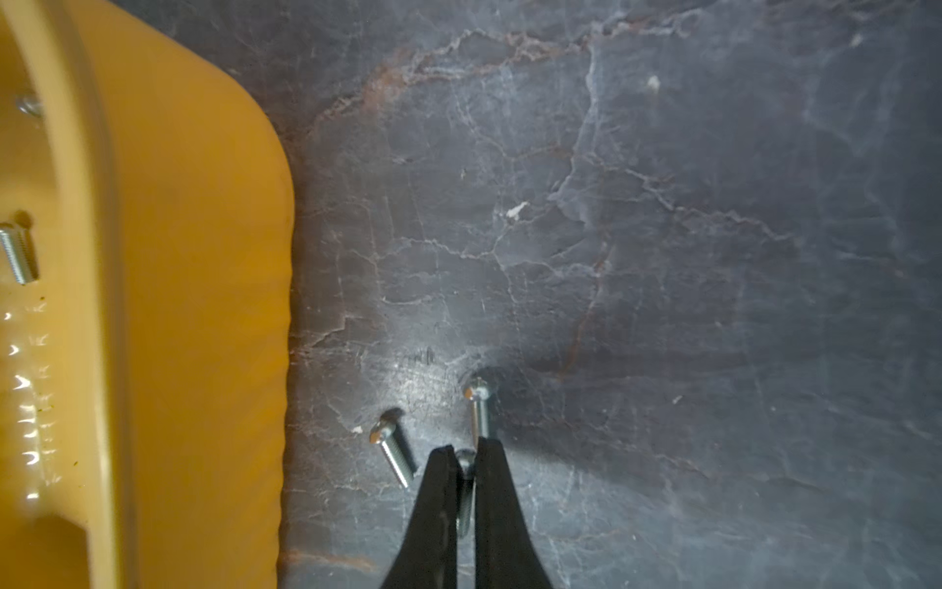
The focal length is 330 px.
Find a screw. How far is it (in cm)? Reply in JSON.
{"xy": [380, 434], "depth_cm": 11.4}
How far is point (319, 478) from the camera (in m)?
0.13
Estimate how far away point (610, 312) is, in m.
0.10
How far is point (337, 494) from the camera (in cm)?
13.0
